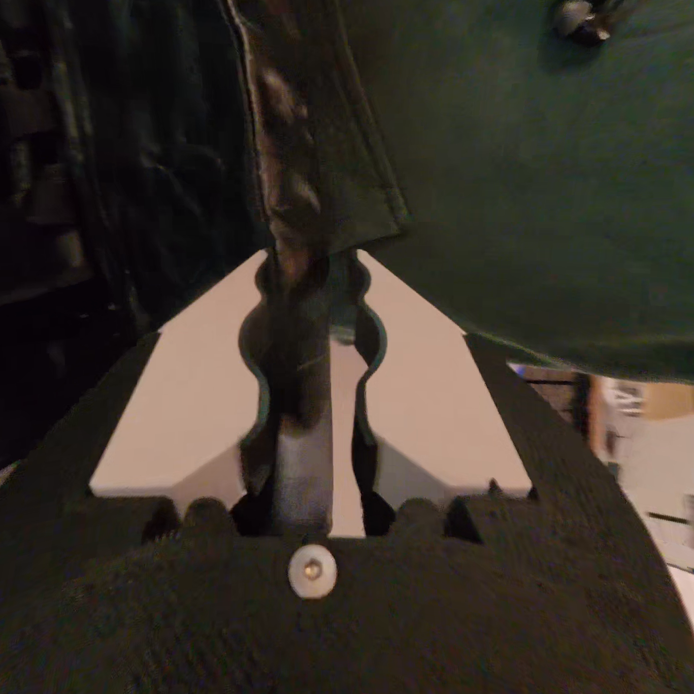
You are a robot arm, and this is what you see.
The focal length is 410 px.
> Would you say the spot at pixel (395,90) or the spot at pixel (296,496) is farther from the camera?
the spot at pixel (395,90)
> Any idea how far the spot at pixel (296,496) is from the spot at pixel (154,122) (mm)?
198 mm
> I want to know how far the spot at pixel (27,127) is from the camera. Use mm.
223 mm
> Which one is more in the foreground, the spot at pixel (622,654) or the spot at pixel (312,8)?
the spot at pixel (622,654)
